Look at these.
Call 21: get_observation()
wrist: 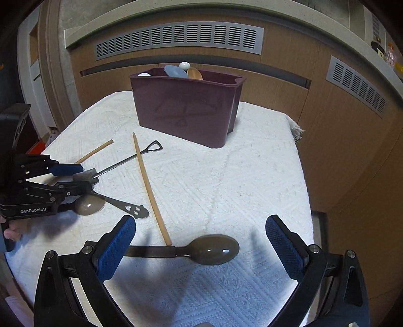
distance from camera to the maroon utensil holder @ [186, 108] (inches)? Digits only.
8.4
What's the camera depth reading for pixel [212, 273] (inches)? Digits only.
4.8
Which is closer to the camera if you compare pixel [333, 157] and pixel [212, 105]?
pixel [212, 105]
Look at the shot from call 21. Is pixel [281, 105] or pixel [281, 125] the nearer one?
pixel [281, 125]
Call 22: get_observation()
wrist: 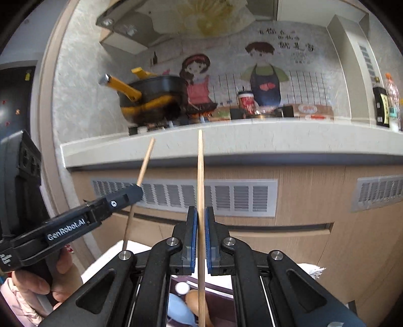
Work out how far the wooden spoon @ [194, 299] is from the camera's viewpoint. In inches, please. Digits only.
6.8
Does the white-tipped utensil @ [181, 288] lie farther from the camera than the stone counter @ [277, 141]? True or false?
false
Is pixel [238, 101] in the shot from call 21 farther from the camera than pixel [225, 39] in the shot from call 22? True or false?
false
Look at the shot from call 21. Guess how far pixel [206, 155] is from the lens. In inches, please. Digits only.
9.1
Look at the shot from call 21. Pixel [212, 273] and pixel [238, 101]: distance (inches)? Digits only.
9.5
